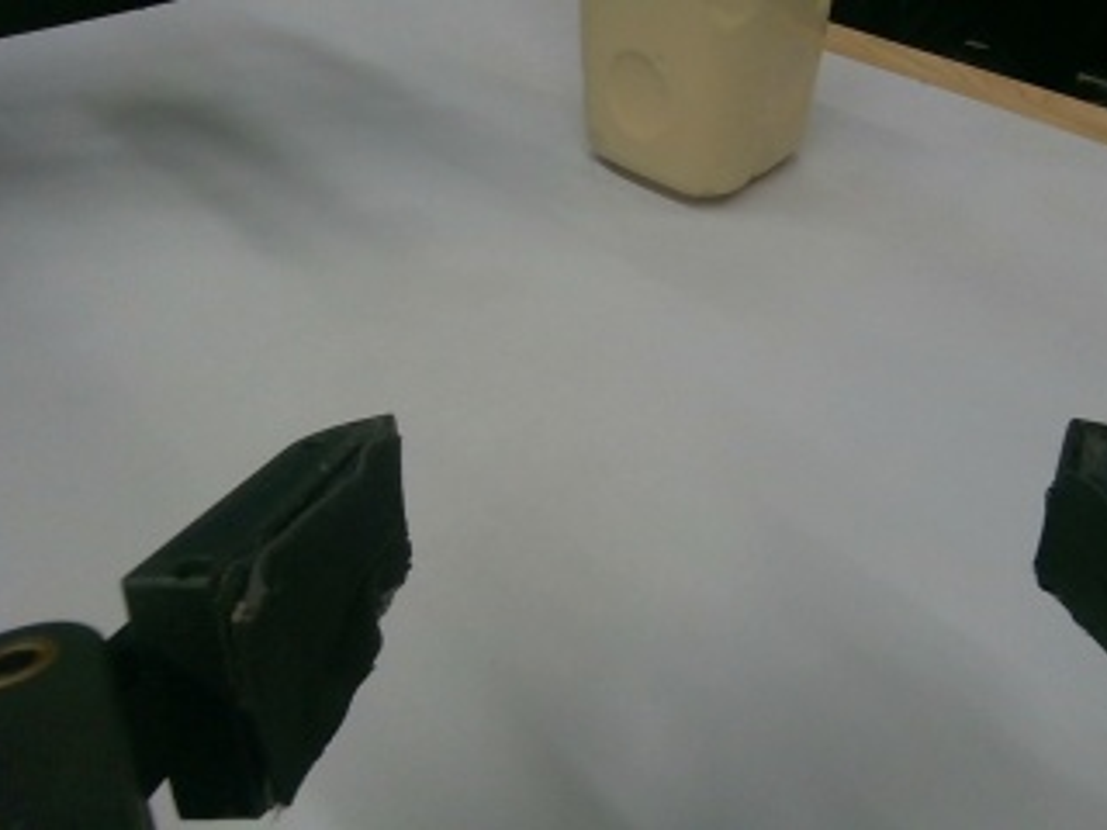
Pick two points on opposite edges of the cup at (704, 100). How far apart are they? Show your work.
Actual span ≈ 9.4 cm
Edges: (586, 100), (811, 100)
Apparent span = 811 - 586 = 225 px
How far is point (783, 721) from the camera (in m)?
0.17
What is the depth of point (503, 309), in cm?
26.7
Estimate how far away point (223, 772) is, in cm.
6.3
